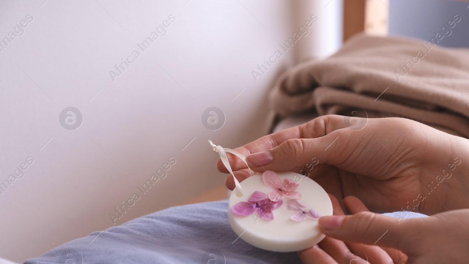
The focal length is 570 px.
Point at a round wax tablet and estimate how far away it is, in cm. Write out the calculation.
Location: (281, 215)
Edge pixels: (227, 216), (331, 212)
Size in pixels = √((331 - 227)² + (216 - 212)²) = 104 px
Actual size ≈ 7.1 cm
Distance from the camera = focal length · actual size / size in pixels = 570 · 7.1 / 104 = 38.9 cm
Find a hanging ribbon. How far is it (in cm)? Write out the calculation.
Location: (228, 166)
Edge pixels: (209, 139), (242, 195)
Size in pixels = √((242 - 209)² + (195 - 139)²) = 65 px
Actual size ≈ 4.8 cm
Distance from the camera = focal length · actual size / size in pixels = 570 · 4.8 / 65 = 42.1 cm
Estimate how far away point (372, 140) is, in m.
0.44
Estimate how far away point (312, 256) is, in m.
0.39
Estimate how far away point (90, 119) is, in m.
0.59
